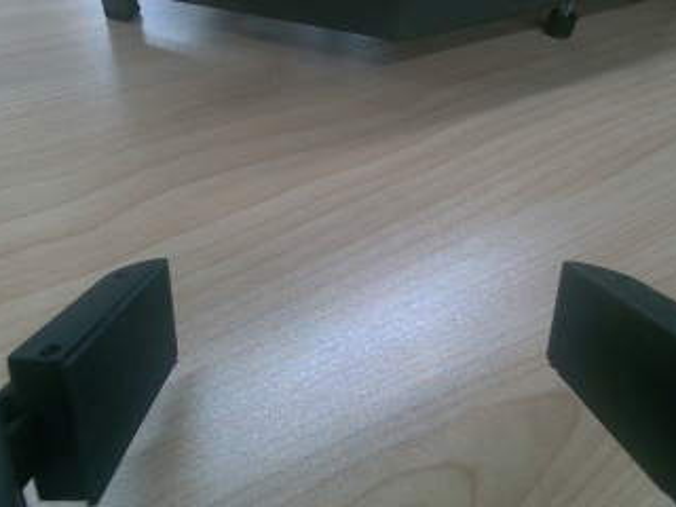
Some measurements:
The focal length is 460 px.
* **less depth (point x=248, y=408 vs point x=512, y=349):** point x=248, y=408
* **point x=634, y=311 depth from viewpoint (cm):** 7.7
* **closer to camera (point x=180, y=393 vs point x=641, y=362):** point x=641, y=362
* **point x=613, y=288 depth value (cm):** 8.4
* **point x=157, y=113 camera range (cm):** 18.4
